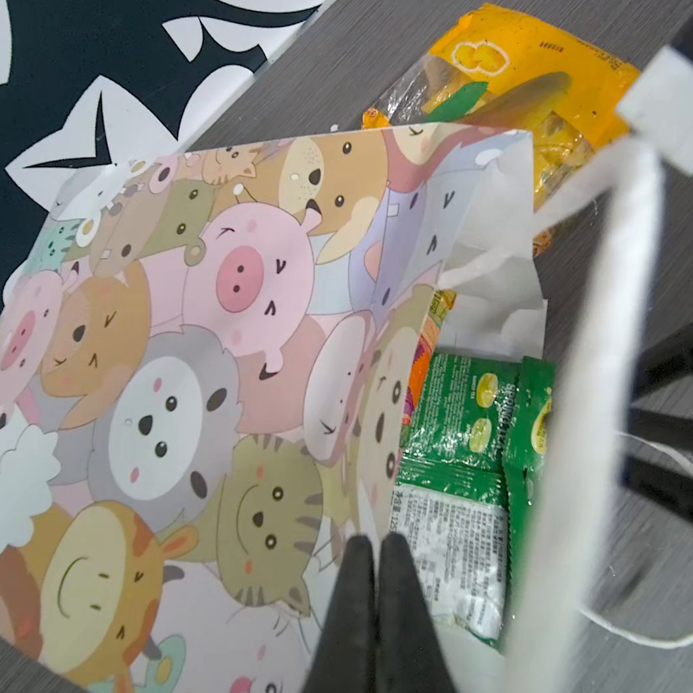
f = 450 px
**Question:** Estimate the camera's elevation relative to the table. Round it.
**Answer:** 28 cm

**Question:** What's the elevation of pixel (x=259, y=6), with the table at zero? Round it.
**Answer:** 2 cm

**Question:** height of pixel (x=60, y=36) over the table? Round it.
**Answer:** 10 cm

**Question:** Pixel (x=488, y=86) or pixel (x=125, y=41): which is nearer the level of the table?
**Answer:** pixel (x=488, y=86)

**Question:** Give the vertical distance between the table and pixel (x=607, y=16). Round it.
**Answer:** 0 cm

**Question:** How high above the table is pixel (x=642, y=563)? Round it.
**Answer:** 0 cm

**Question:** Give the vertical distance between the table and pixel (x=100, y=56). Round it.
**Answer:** 8 cm

